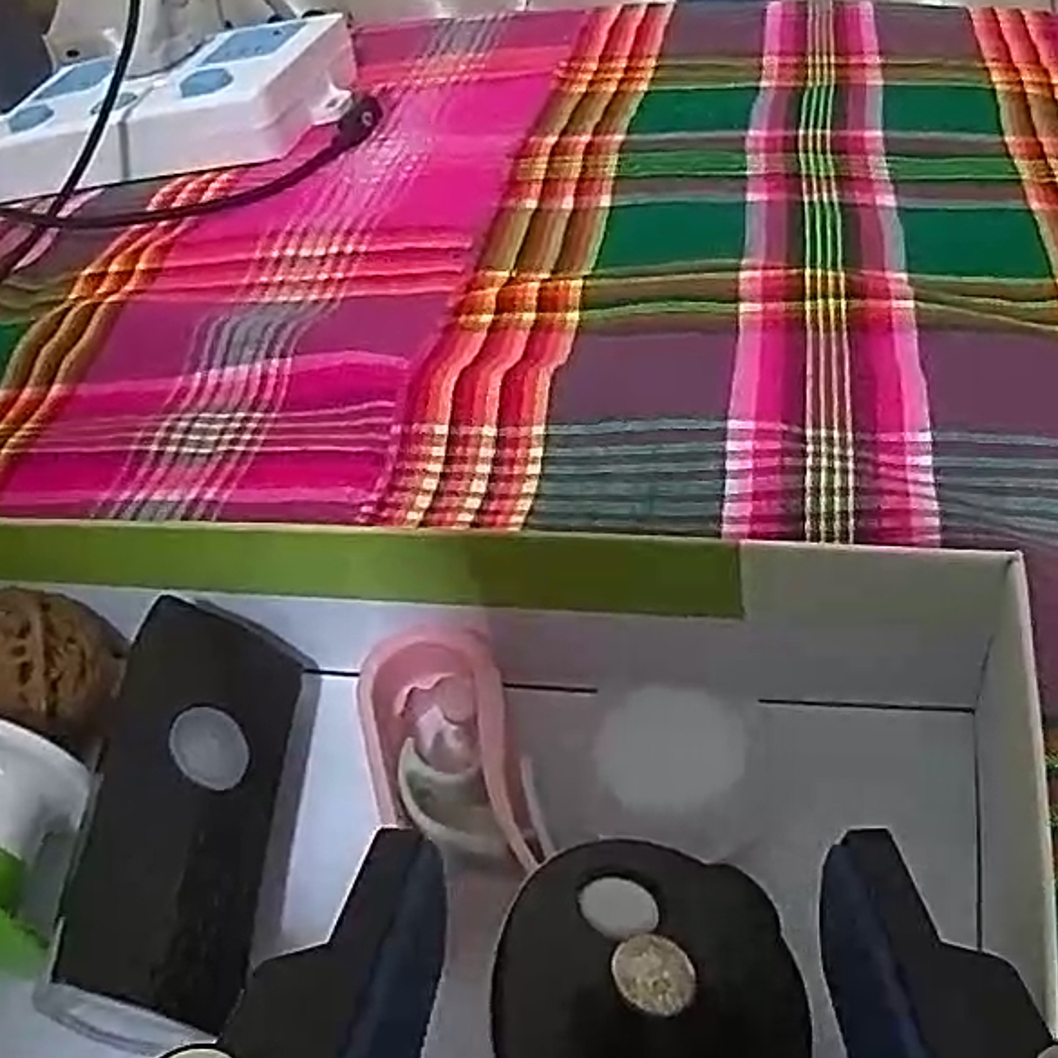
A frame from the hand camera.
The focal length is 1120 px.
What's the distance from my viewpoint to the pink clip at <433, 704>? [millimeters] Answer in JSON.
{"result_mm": 157}
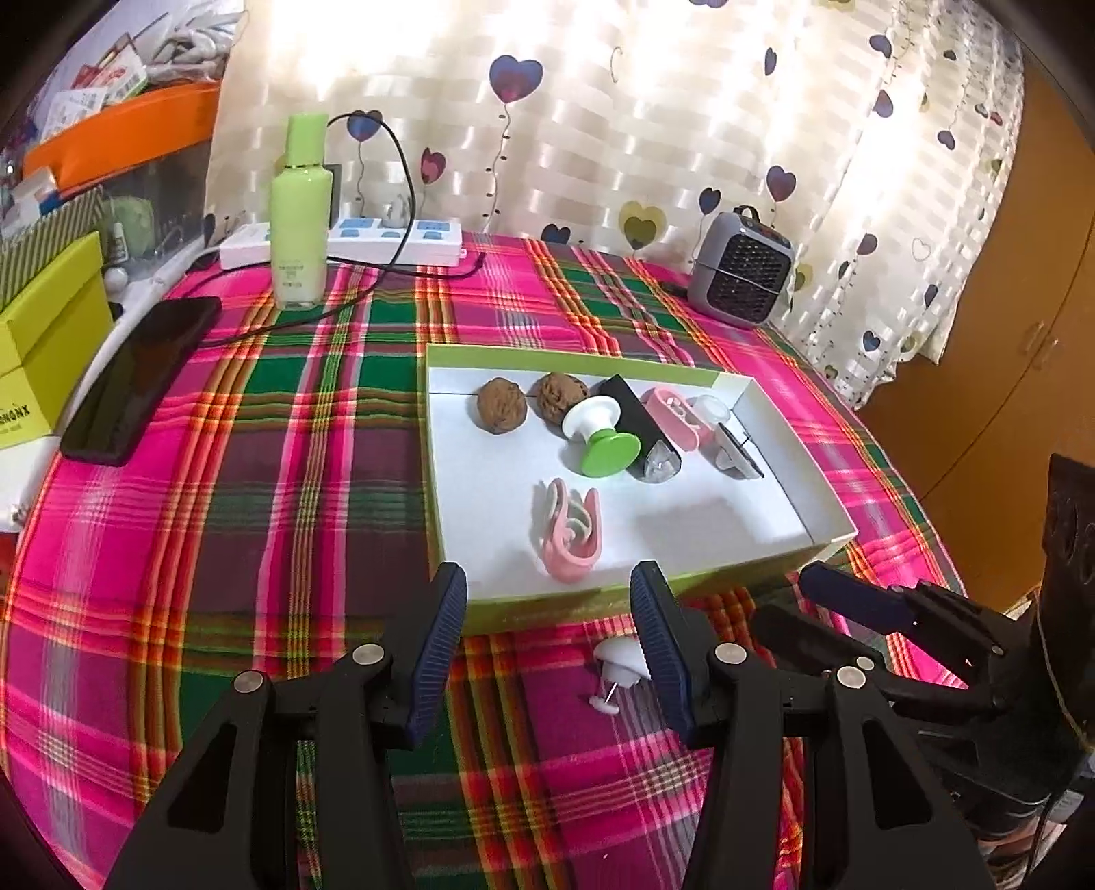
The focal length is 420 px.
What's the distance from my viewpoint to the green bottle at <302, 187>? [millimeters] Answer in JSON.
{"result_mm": 202}
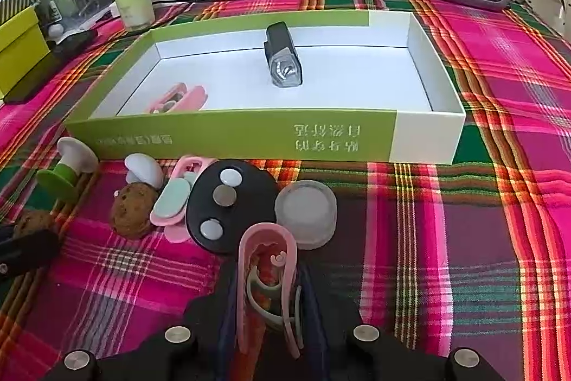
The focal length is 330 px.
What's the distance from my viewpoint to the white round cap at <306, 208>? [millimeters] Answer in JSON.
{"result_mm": 145}
